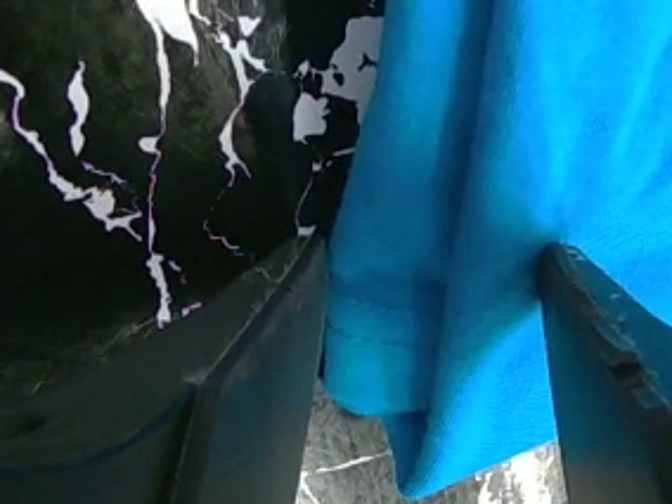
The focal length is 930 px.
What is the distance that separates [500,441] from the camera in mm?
165

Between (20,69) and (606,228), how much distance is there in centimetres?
9.4

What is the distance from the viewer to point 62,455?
0.227ft

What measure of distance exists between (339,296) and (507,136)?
38 mm

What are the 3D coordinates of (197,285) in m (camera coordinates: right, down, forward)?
(-0.021, 0.005, 0.147)

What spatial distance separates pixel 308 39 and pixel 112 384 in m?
0.068

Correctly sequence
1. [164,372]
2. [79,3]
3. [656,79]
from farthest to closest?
[656,79] > [79,3] > [164,372]

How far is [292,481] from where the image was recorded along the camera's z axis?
144 mm

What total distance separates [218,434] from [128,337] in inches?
2.08

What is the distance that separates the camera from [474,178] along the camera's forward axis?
13.8cm

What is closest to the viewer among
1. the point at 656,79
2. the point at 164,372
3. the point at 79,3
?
the point at 164,372

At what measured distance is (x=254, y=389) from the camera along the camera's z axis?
4.36 inches

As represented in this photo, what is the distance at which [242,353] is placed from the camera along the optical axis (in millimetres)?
105

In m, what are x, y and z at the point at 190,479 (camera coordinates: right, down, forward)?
(-0.013, 0.020, 0.087)

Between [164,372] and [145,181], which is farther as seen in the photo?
[145,181]

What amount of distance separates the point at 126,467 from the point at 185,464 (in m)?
0.016

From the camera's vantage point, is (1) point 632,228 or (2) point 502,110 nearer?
(2) point 502,110

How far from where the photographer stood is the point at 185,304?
5.79 inches

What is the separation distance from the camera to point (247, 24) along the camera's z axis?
0.135m

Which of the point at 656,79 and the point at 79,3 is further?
the point at 656,79

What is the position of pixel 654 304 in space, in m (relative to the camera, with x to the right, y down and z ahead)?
(0.059, 0.010, 0.168)

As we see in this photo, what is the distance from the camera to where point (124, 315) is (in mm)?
143

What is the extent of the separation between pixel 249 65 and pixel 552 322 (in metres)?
0.060
